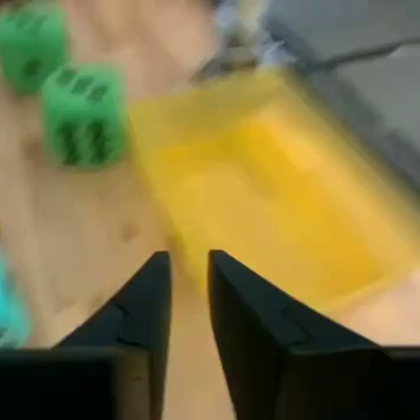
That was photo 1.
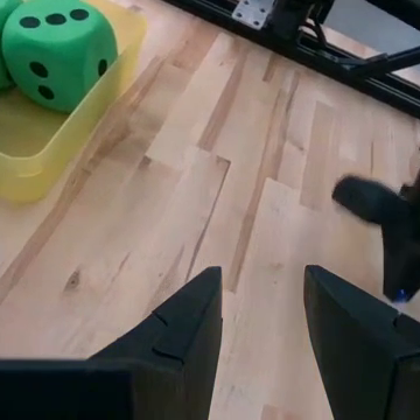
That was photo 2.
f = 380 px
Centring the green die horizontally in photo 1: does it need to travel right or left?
right
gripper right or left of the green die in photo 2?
right
